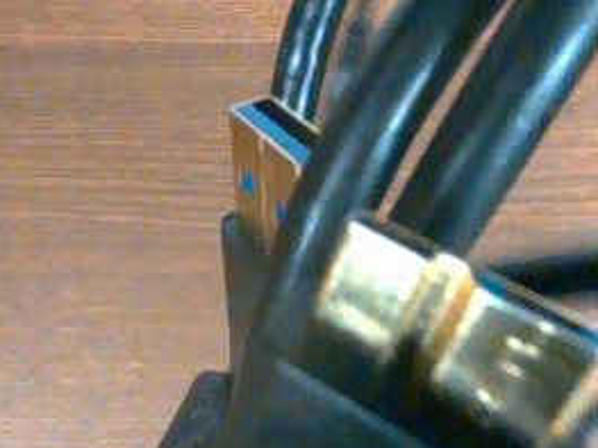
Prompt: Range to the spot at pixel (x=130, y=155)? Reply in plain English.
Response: Relative to the camera, the spot at pixel (x=130, y=155) sits at a depth of 41.3 centimeters.

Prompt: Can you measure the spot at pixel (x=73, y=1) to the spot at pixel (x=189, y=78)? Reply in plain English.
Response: The Euclidean distance from the spot at pixel (x=73, y=1) to the spot at pixel (x=189, y=78) measures 8.3 centimeters.

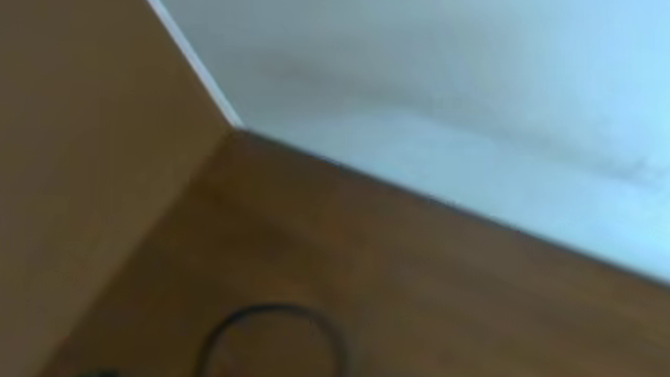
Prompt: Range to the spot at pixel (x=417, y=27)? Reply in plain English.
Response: Relative to the camera, the spot at pixel (x=417, y=27) sits at a depth of 39.1 centimeters.

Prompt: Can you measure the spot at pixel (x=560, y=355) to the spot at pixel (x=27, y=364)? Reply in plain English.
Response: The Euclidean distance from the spot at pixel (x=560, y=355) to the spot at pixel (x=27, y=364) measures 46.4 centimeters.

